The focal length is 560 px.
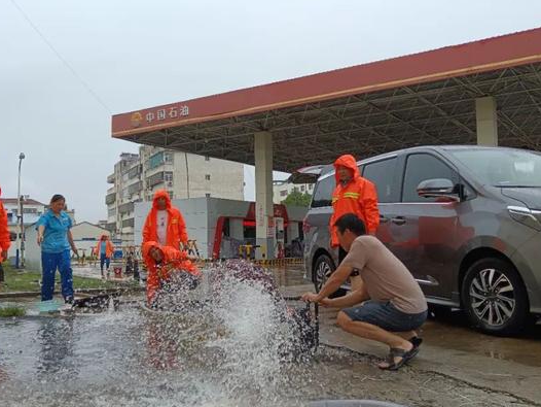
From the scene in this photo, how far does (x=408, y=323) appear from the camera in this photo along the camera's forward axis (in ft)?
12.7

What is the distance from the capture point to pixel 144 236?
7173mm

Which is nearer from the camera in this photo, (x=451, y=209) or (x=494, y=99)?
(x=451, y=209)

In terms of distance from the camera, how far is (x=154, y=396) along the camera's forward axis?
11.3 ft

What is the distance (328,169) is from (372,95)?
51.0ft

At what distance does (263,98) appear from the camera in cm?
2324

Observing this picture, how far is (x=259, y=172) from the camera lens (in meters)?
28.0

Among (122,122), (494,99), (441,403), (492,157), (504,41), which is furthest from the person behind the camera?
(122,122)

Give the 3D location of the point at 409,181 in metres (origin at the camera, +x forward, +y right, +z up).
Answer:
(5.74, 1.43, 0.22)

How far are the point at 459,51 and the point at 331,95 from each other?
5.02 m

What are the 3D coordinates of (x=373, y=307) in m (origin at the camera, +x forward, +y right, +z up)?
(3.94, 0.73, -0.73)

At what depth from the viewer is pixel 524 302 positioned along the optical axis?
4.33 metres

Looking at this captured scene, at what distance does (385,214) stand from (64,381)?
11.4ft

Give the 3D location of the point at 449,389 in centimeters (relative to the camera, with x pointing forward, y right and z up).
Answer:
(335, 109, -113)

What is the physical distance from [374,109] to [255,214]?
8.77 metres

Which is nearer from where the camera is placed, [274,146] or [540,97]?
[540,97]

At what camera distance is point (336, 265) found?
640 centimetres

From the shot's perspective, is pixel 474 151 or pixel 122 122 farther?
pixel 122 122

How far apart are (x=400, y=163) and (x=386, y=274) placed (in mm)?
2359

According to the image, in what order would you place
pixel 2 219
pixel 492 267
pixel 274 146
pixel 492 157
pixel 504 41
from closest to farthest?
pixel 492 267
pixel 492 157
pixel 2 219
pixel 504 41
pixel 274 146

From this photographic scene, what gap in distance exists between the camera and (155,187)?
73286mm

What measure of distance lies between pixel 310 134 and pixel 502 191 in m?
25.4

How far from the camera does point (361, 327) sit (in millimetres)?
3898
